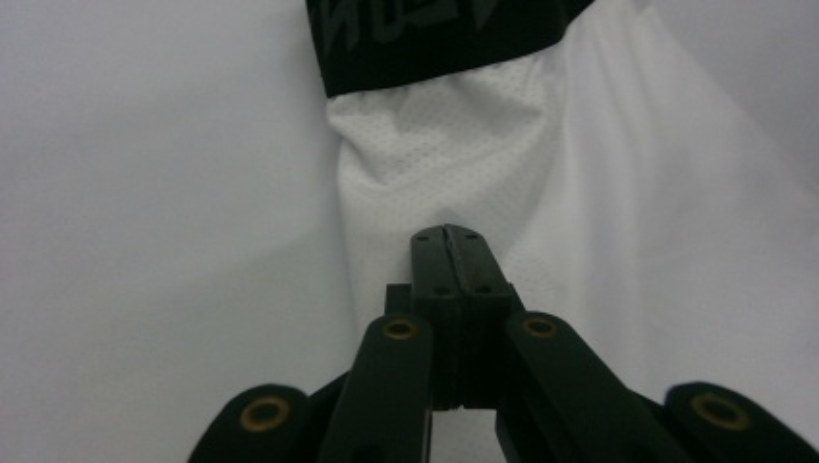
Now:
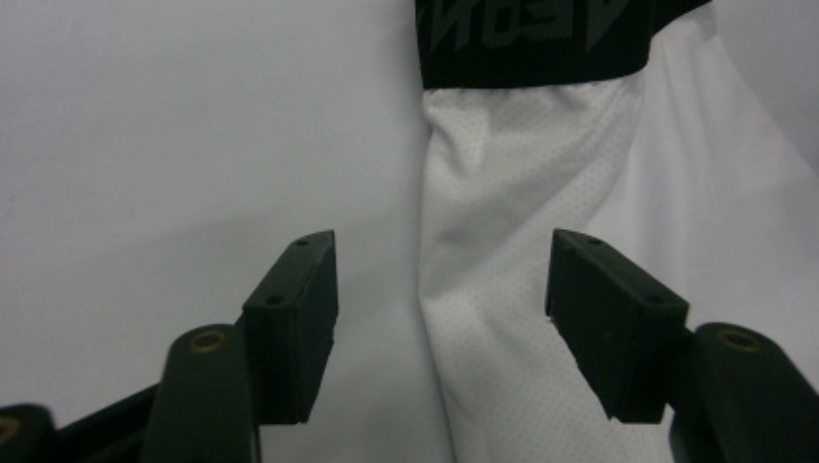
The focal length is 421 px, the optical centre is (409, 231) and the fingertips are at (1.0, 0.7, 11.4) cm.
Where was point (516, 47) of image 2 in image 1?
[405, 37]
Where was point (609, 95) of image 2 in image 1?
[518, 77]
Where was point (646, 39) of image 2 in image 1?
[551, 11]
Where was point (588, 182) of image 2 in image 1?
[517, 174]
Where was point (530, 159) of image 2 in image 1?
[447, 155]
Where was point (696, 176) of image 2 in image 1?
[641, 157]
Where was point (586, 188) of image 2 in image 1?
[517, 180]
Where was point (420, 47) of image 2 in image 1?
[317, 55]
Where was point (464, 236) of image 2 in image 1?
[392, 247]
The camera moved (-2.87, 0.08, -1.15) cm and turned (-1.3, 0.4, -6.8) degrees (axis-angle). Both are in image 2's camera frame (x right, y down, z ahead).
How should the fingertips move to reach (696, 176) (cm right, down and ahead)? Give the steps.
Same point in image 1: (641, 157)
Lens distortion: small
Corrected for the turn = (641, 157) rotated by (1.3, -0.4, 6.8) degrees = (646, 175)
Shift in x = 646 - 696 = -50 px
Pixels from centre = 646 - 409 = 237 px
Depth = (focal length * move right - pixels from centre * move ahead) / shift = (421 * (-2.87) - 237 * (-1.15)) / (-50) = (-1208.27 - (-272.55)) / (-50) = -935.72 / (-50) = 18.7 cm
Right of the camera: about 12.9 cm
Down from the camera: about -2.5 cm
Offset = (right, down, depth) - fingertips = (12.9, -2.5, 18.7) - (1.0, 0.7, 11.4) = (11.9, -3.2, 7.3) cm
If I closed now, would that point be between the fingertips? no
